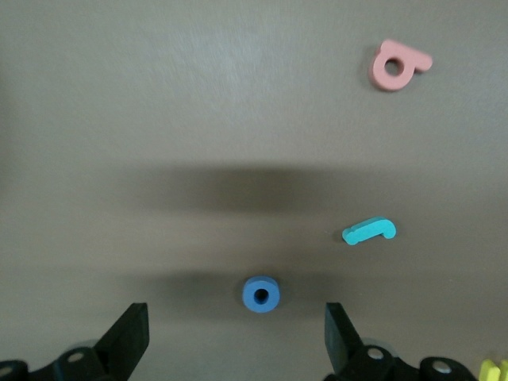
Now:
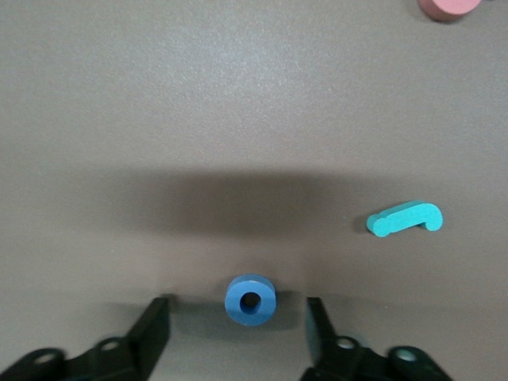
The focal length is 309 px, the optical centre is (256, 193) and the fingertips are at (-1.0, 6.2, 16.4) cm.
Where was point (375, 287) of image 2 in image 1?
[351, 280]
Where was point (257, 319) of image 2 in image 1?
[266, 307]
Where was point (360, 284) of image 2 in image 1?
[340, 278]
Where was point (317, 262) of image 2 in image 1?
[308, 263]
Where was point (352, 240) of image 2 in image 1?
[332, 247]
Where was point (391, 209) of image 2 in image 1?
[359, 224]
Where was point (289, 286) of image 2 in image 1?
[288, 283]
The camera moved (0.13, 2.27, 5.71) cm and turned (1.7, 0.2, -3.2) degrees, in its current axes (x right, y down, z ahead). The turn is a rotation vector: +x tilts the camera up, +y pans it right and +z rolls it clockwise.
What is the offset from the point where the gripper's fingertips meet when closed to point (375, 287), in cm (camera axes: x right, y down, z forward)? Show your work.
Match in image 1: (351, 280)
Lens distortion: small
Without the rotation = (351, 280) rotated by (-1.7, -0.2, 3.2) degrees = (345, 295)
Disparity in x = 345 − 375 = -30 px
Pixels from centre = 345 − 256 = 89 px
Depth = (focal length × move right − pixels from centre × move ahead) / disparity = (309 × 0.13 − 89 × 5.71) / (-30) = (40.17 − 508.19) / (-30) = -468.02 / (-30) = 15.6 cm
Right of the camera = (x − centre x) × depth / focal length = (375 − 256) × 15.6 / 309 = 6.0 cm
Down from the camera = (y − centre y) × depth / focal length = (287 − 193) × 15.6 / 309 = 4.7 cm
From the fingertips = (right, down, depth) − fingertips = (6.0, 4.7, 15.6) − (-1.0, 6.2, 16.4) = (7.0, -1.5, -0.8) cm
Between the fingers? no
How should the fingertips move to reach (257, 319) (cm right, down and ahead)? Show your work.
Match in image 1: (266, 307)
Lens distortion: small
Without the rotation = (266, 307) rotated by (-1.7, -0.2, 3.2) degrees = (258, 318)
Disparity in x = 258 − 257 = 1 px, too small to triangulate
Estimated depth ≈ 15.4 cm
Right of the camera = (x − centre x) × depth / focal length = (257 − 256) × 15.4 / 309 = 0.0 cm
Down from the camera = (y − centre y) × depth / focal length = (319 − 193) × 15.4 / 309 = 6.3 cm
From the fingertips = (right, down, depth) − fingertips = (0.0, 6.3, 15.4) − (-1.0, 6.2, 16.4) = (1.0, 0.1, -1.0) cm
Between the fingers? yes
